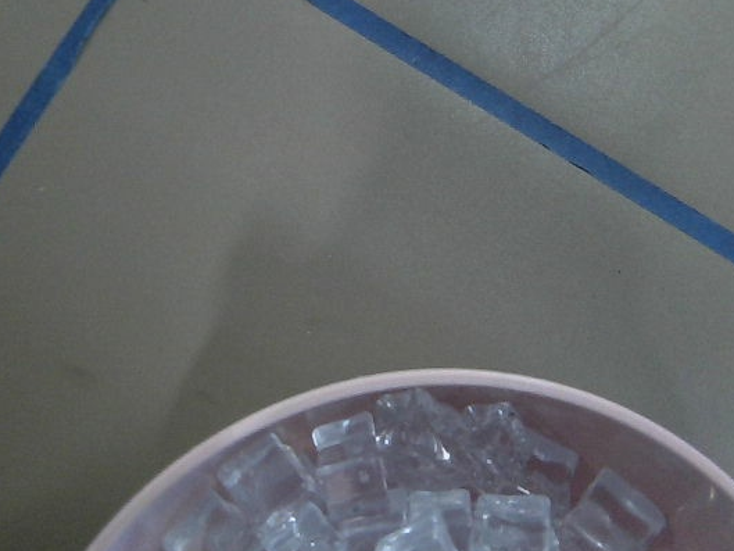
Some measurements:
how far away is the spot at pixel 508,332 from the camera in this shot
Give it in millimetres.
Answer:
250
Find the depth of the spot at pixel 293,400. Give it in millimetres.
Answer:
150
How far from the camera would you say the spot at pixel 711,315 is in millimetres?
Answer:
253
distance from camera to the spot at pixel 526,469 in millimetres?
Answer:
197
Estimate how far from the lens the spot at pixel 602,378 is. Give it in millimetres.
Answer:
251
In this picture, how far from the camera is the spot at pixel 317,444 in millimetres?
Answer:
195
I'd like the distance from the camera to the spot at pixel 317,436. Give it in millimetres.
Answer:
195
